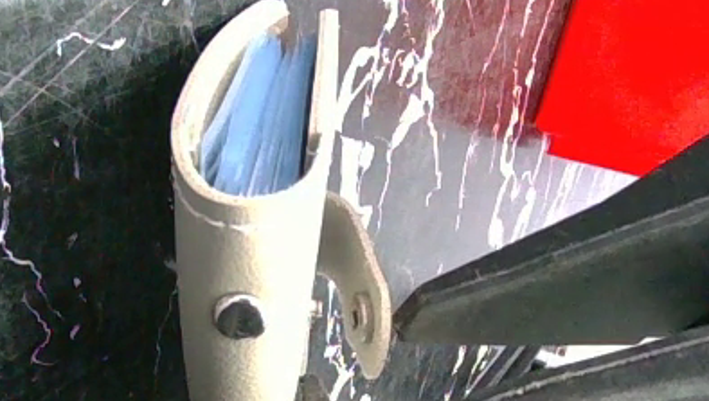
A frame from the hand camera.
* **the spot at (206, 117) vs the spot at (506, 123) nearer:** The spot at (206, 117)
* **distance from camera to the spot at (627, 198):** 148 millimetres
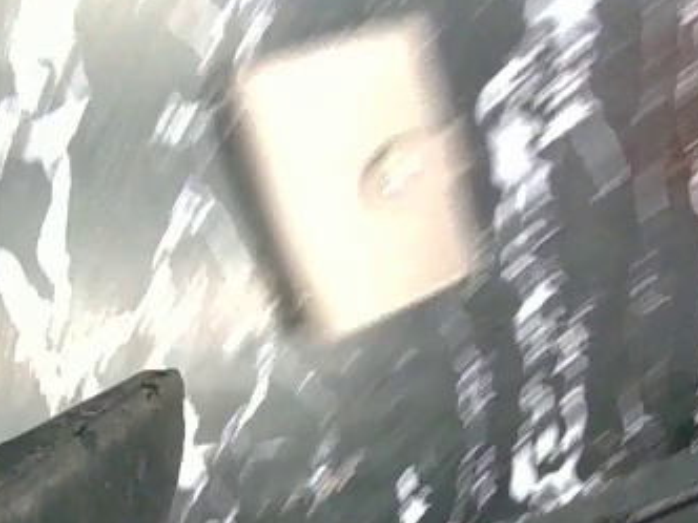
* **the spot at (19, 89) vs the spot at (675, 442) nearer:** The spot at (19, 89)
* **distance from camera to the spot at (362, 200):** 344 millimetres
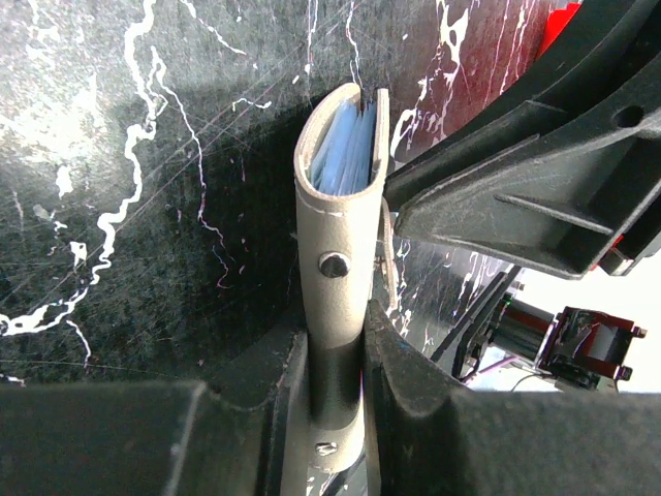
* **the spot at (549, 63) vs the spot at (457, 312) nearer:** The spot at (549, 63)
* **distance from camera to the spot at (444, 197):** 151 millimetres
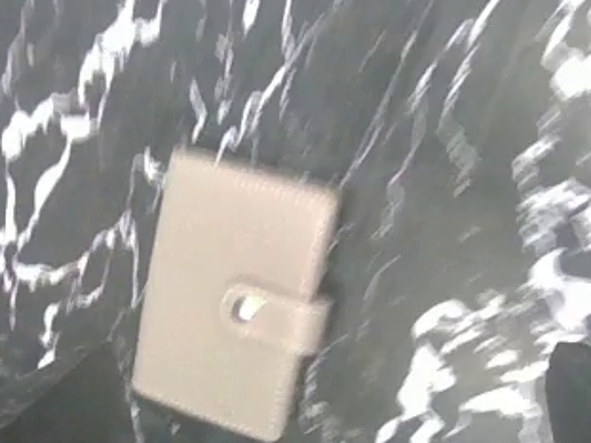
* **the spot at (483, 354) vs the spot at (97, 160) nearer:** The spot at (483, 354)
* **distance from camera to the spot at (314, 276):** 333 millimetres
